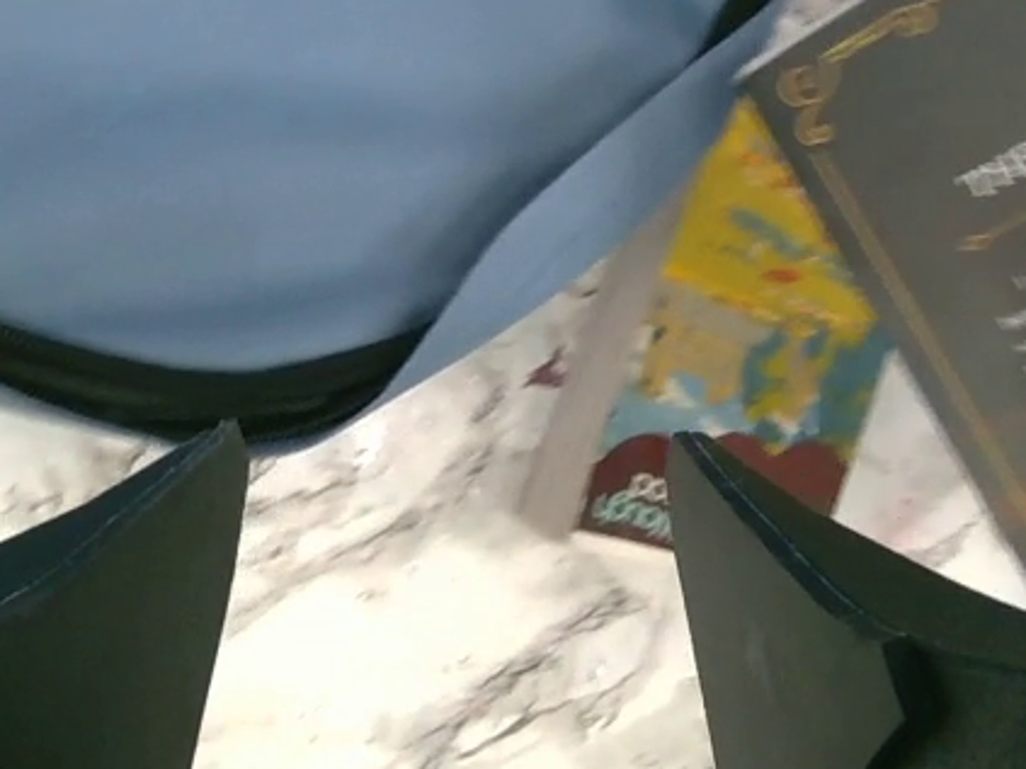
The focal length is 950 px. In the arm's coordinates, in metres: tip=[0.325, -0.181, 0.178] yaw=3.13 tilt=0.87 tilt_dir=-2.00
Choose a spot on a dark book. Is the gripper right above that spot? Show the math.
Dark book: at (1019, 137)
Spot straight below the gripper: (325, 385)
Gap right in the picture ≈ 0.128 m
Gap up in the picture ≈ 0.054 m
Picture right, in the arm's axes = (cos(yaw), sin(yaw)) = (cos(3.13), sin(3.13)) = (-1.000, 0.012)
Picture up, in the arm's axes = (-sin(yaw), cos(yaw)) = (-0.012, -1.000)
Move = gap right * picture right + gap up * picture up = 0.128 * (-1.000, 0.012) + 0.054 * (-0.012, -1.000) = (-0.129, -0.052) m
Target = tip + move = (0.325, -0.181) + (-0.129, -0.052) = (0.196, -0.233) m
Distance to move = sqrt((-0.129)^2 + (-0.052)^2) = 0.139 m
Lined up (within 0.02 m)? 0.139 >= 0.02, so no
